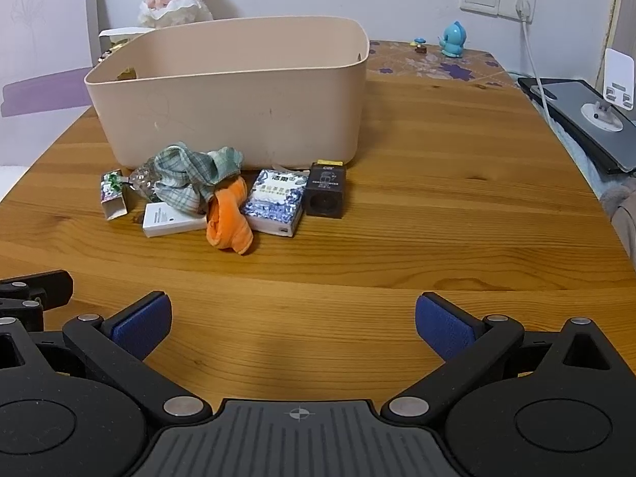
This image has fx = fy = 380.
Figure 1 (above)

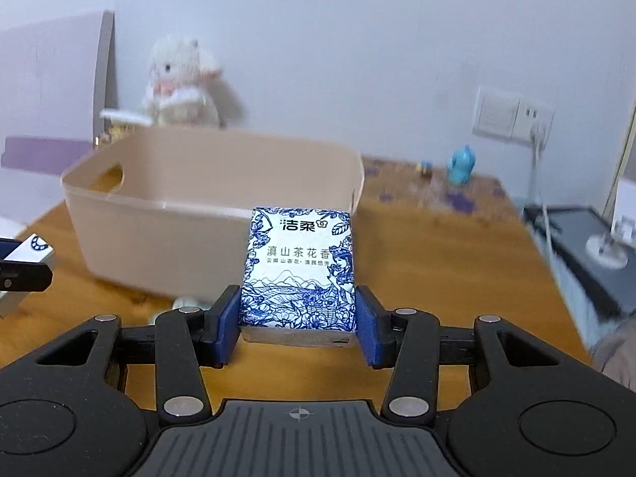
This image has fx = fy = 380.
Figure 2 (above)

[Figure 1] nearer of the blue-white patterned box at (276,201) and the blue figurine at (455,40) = The blue-white patterned box
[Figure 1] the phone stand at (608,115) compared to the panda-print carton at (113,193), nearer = The panda-print carton
